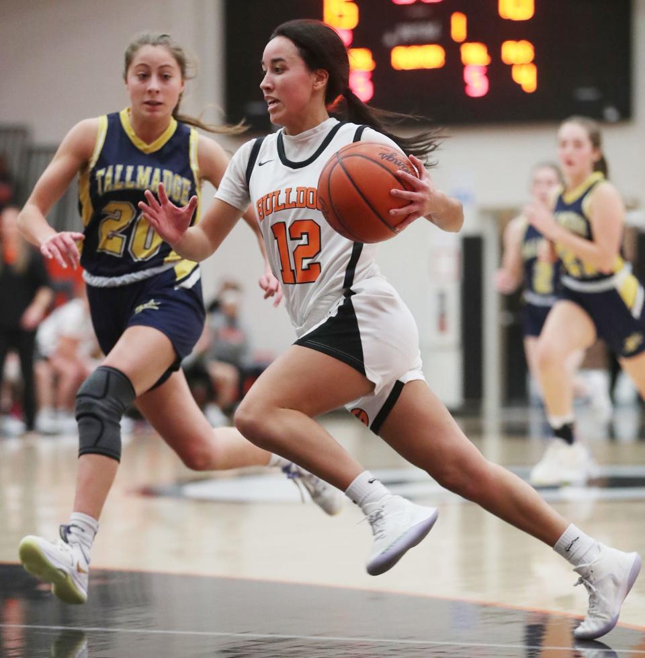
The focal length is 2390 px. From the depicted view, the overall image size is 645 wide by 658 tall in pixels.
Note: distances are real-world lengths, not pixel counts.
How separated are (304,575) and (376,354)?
8.53 feet

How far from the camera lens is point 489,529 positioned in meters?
10.7

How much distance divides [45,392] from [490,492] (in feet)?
57.3

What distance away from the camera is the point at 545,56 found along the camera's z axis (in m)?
22.9

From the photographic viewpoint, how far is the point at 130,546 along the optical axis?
32.3ft

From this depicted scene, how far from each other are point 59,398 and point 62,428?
3.63 ft

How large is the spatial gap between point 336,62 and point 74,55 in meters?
23.5

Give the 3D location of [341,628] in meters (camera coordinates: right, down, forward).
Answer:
(0.05, 0.82, 6.55)

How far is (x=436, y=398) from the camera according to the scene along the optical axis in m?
6.22

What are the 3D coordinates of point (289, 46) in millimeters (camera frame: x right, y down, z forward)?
(-88, -747, 6313)

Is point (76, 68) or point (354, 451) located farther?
point (76, 68)

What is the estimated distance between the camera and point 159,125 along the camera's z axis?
26.7 ft

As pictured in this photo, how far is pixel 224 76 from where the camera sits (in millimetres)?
26150

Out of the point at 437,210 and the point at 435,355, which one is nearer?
the point at 437,210

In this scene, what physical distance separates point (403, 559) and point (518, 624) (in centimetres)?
254

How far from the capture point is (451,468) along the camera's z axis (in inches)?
241

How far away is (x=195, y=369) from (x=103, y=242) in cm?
1494

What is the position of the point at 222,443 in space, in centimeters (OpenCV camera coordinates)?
(-35, 40, 836)

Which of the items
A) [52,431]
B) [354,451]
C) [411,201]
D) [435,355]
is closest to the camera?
[411,201]

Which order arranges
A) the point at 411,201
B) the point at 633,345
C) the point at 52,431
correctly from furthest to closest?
the point at 52,431 > the point at 633,345 > the point at 411,201

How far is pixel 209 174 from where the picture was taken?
27.1ft

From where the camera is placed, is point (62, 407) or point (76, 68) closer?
point (62, 407)

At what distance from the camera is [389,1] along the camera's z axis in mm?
21591
